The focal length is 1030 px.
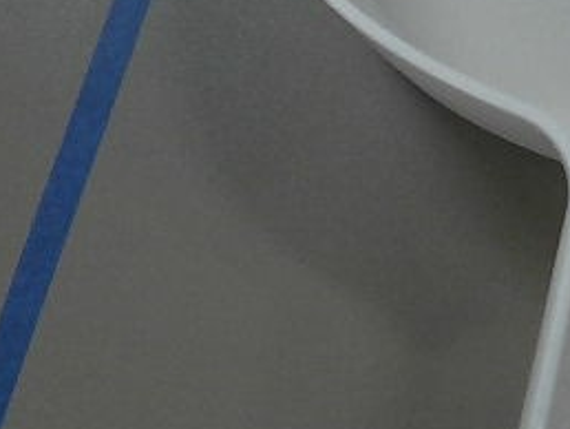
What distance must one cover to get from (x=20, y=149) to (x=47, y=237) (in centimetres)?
2.5

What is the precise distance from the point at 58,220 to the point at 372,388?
0.09 metres

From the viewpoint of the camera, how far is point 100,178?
0.27m

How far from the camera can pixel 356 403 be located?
0.814 feet

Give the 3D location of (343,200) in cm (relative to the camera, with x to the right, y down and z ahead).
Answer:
(1.5, -0.4, 25.9)

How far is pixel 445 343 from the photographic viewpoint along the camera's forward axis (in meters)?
0.25

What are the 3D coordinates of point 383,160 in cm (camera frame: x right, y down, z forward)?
(2.5, -1.4, 25.8)

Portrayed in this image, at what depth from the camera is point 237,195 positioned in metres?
0.27

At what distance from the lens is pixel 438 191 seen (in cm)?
25.3

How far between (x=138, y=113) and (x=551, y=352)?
14.1 cm

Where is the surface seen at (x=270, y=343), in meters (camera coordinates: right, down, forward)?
(-0.003, 0.031, 0.256)

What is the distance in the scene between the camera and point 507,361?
242 mm

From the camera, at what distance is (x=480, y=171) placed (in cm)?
25.2

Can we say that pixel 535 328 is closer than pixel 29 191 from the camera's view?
Yes

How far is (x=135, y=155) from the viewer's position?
0.897 ft

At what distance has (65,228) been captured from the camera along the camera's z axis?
0.899 ft

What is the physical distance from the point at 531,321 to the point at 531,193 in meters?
0.03
